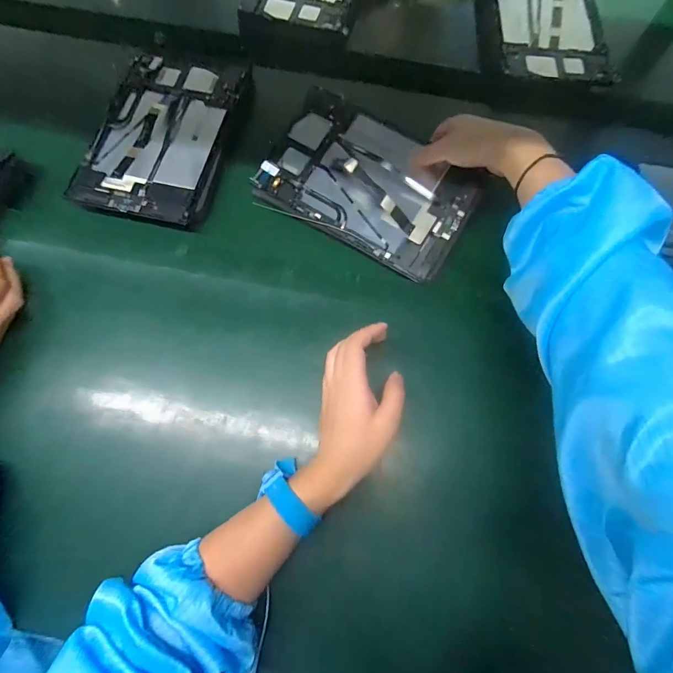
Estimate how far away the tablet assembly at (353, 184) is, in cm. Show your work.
Edges: (278, 139), (456, 240)
Physical span ≈ 24.0 cm
Apparent span = √((456 - 278)² + (240 - 139)²) = 205 px
Focal length ≈ 370 px
Distance = focal length × physical span / apparent span = 370 × 24.0 / 205 = 43.3 cm
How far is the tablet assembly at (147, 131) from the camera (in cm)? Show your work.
Edges: (197, 60), (132, 218)
Physical span ≈ 21.2 cm
Apparent span = √((197 - 132)² + (218 - 60)²) = 171 px
Distance = focal length × physical span / apparent span = 370 × 21.2 / 171 = 45.9 cm
